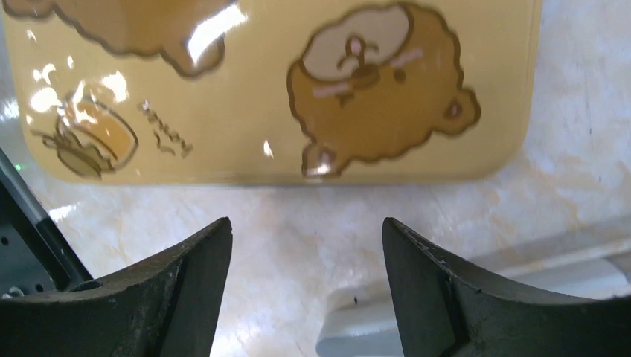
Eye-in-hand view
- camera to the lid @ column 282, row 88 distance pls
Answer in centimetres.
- The camera is 10.7 centimetres from the lid @ column 282, row 88.
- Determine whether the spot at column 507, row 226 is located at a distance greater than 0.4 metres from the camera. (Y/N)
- N
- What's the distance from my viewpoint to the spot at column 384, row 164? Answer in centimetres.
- About 10.9 centimetres.
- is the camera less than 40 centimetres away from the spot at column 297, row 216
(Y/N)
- Y
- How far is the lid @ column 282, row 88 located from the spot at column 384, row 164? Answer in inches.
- That's roughly 1.7 inches.
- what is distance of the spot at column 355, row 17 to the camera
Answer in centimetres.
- That's 10.0 centimetres.
